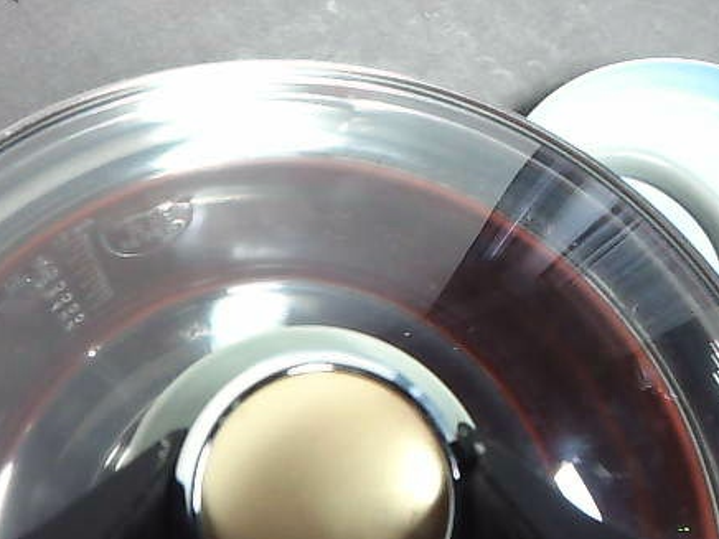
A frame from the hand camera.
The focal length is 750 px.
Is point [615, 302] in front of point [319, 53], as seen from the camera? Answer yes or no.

yes

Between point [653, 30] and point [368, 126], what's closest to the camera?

point [368, 126]

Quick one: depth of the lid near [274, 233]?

214 millimeters

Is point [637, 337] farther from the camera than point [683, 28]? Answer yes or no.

no

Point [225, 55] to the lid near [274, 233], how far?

186 millimeters

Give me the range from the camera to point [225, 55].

368 millimeters

